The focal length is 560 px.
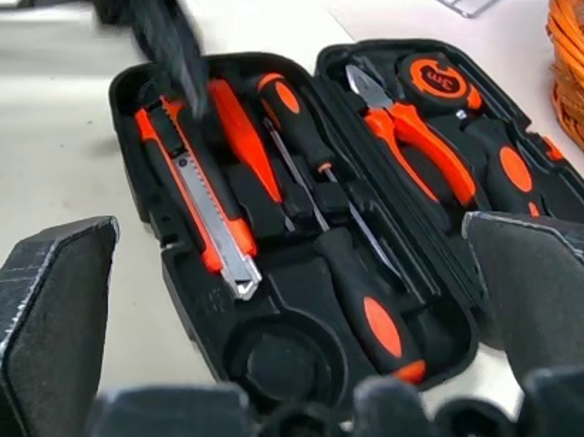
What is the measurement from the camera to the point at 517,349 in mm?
88

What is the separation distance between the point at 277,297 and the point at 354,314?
3.8 centimetres

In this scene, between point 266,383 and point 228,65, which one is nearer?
point 266,383

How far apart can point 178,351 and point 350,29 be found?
321 millimetres

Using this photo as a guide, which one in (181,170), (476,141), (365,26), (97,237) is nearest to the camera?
(97,237)

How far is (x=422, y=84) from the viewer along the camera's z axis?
0.403 meters

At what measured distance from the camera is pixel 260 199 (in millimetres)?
310

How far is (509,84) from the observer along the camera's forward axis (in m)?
0.477

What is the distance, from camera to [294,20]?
459 mm

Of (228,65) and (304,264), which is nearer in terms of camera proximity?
(304,264)

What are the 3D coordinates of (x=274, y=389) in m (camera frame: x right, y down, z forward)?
(-0.007, 0.074, 0.244)

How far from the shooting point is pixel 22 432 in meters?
0.059

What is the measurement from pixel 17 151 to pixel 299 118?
0.167 m

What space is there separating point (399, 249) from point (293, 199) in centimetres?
6.4

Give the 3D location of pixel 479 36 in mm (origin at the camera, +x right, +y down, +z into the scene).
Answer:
(169, -165, 518)

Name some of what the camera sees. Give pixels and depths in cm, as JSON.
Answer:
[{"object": "slim orange screwdriver", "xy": [240, 138], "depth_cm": 33.4}, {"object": "utility knife", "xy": [206, 205], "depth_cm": 29.3}]

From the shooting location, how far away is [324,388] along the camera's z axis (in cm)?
25.1

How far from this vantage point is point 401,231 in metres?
0.315
